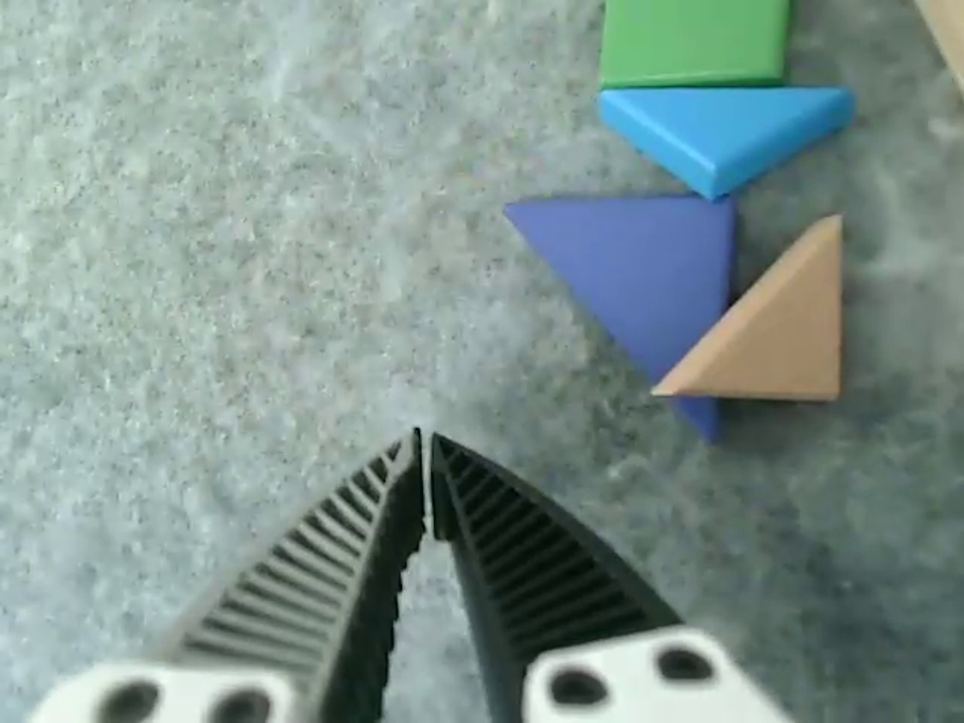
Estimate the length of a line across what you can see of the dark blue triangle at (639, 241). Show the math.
Real size ≈ 2.7 cm
Endpoints: (577, 298), (690, 196)
Size in the image = √((690 - 577)² + (298 - 196)²) = 152 px
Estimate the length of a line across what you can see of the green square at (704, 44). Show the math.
Real size ≈ 3.2 cm
Endpoints: (601, 44), (787, 44)
Size in the image = 787 - 601 = 186 px
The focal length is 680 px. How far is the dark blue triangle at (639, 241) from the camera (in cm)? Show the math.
Depth = focal length × real size / size in the image = 680 × 2.7 / 152 = 12.1 cm
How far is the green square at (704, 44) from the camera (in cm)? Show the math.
Depth = focal length × real size / size in the image = 680 × 3.2 / 186 = 11.7 cm
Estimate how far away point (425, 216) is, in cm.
14.4
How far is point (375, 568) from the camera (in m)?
0.09
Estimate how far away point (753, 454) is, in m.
0.12
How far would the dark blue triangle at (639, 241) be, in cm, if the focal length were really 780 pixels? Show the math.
Depth = focal length × real size / size in the image = 780 × 2.7 / 152 = 13.9 cm
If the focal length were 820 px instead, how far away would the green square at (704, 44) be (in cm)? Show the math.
Depth = focal length × real size / size in the image = 820 × 3.2 / 186 = 14.1 cm
